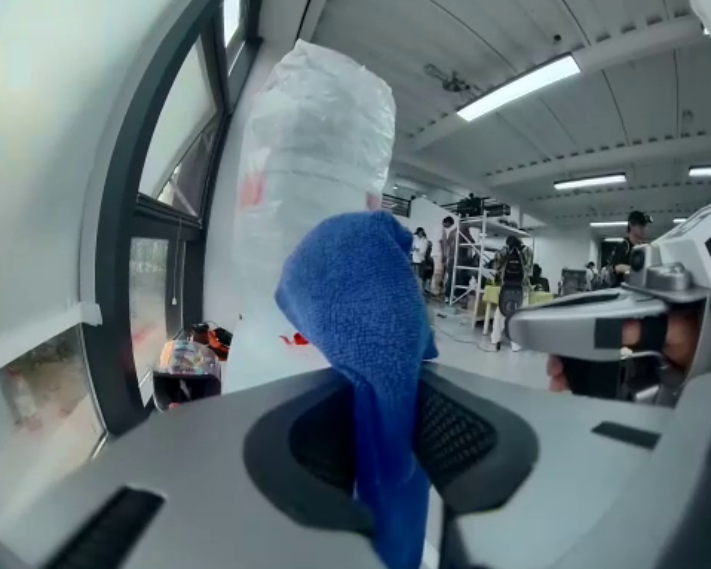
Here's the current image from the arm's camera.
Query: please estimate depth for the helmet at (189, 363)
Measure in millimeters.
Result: 663 mm
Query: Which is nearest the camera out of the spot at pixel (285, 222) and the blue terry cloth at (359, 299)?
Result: The blue terry cloth at (359, 299)
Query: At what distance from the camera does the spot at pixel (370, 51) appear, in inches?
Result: 54.1 in
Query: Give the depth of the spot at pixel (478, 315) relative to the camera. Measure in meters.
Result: 3.391 m
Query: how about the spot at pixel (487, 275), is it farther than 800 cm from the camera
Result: No
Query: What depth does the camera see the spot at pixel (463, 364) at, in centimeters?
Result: 213.1 cm
